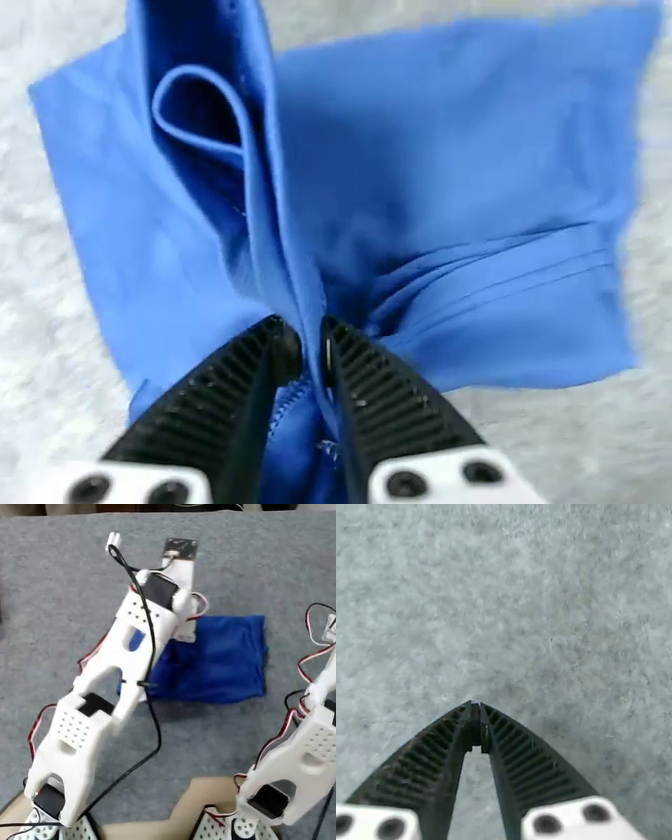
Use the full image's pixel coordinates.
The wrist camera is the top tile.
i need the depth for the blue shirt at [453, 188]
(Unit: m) Somewhere near 0.193 meters.
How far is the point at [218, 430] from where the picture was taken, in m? The camera is 0.088 meters from the point at [218, 430].
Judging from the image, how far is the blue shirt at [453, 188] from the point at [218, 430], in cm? I get 14.0 centimeters.
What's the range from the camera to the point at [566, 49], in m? Depth: 0.194 meters.
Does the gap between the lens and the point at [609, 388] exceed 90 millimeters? yep
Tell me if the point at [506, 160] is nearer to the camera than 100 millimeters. nope
